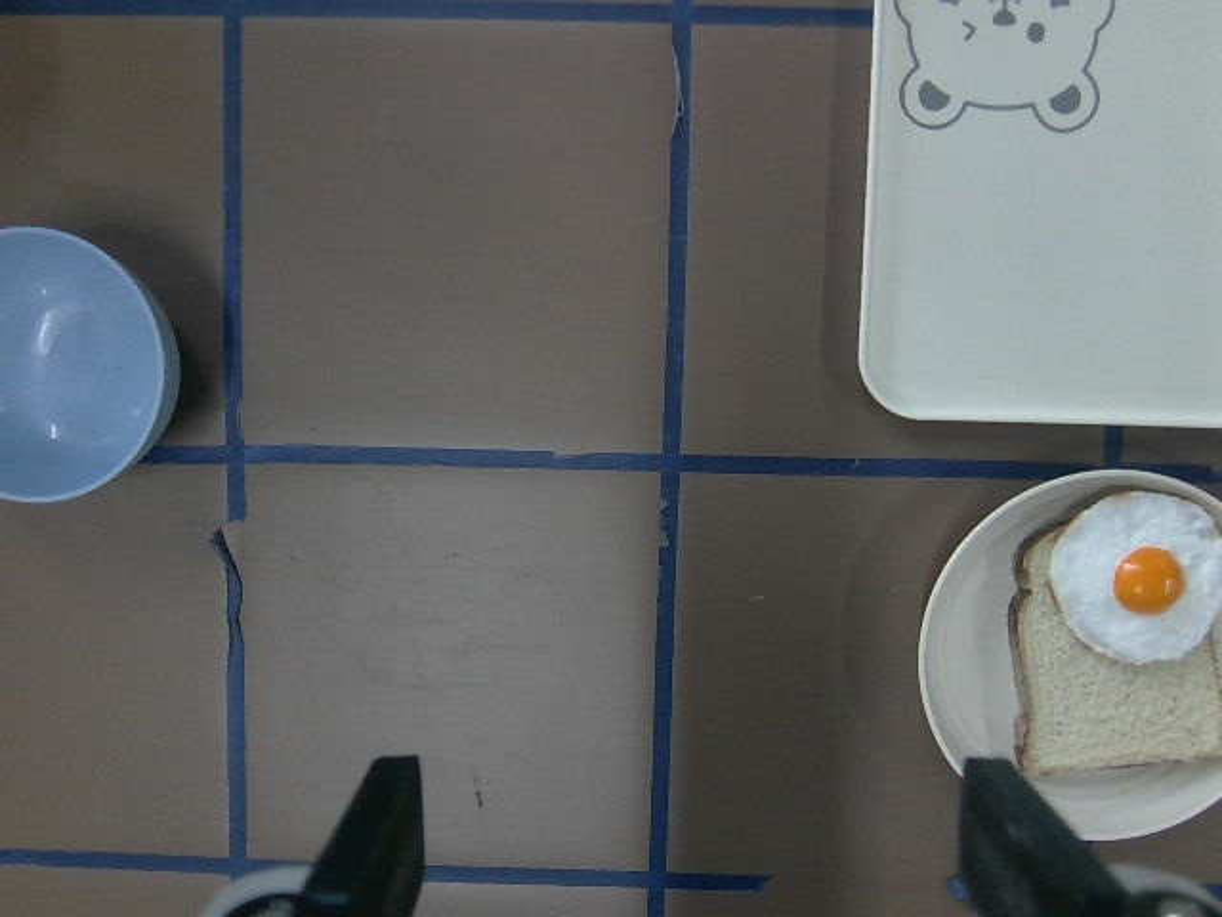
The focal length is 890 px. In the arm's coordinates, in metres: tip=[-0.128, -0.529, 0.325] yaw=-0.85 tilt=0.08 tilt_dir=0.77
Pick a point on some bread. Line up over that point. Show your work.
Bread: at (1093, 711)
Where the gripper would land: (646, 548)
Offset right in the picture ≈ 0.236 m
Offset up in the picture ≈ -0.089 m
Picture right, in the arm's axes = (cos(yaw), sin(yaw)) = (cos(-0.85), sin(-0.85)) = (0.660, -0.751)
Picture up, in the arm's axes = (-sin(yaw), cos(yaw)) = (0.751, 0.660)
Move = offset right · picture right + offset up · picture up = 0.236 · (0.660, -0.751) + (-0.089) · (0.751, 0.660) = (0.089, -0.236) m
New position = tip + move = (-0.128, -0.529) + (0.089, -0.236) = (-0.039, -0.765) m
Distance to move = √(0.089² + (-0.236)²) = 0.252 m
Lined up to begin with (within 0.02 m)? 0.252 ≥ 0.02, so no
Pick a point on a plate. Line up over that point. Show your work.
Plate: at (969, 696)
Where the gripper would land: (646, 548)
Offset right in the picture ≈ 0.175 m
Offset up in the picture ≈ -0.084 m
Picture right, in the arm's axes = (cos(yaw), sin(yaw)) = (cos(-0.85), sin(-0.85)) = (0.660, -0.751)
Picture up, in the arm's axes = (-sin(yaw), cos(yaw)) = (0.751, 0.660)
Move = offset right · picture right + offset up · picture up = 0.175 · (0.660, -0.751) + (-0.084) · (0.751, 0.660) = (0.052, -0.187) m
New position = tip + move = (-0.128, -0.529) + (0.052, -0.187) = (-0.076, -0.716) m
Distance to move = √(0.052² + (-0.187)²) = 0.194 m
Lined up to begin with (within 0.02 m)? 0.194 ≥ 0.02, so no
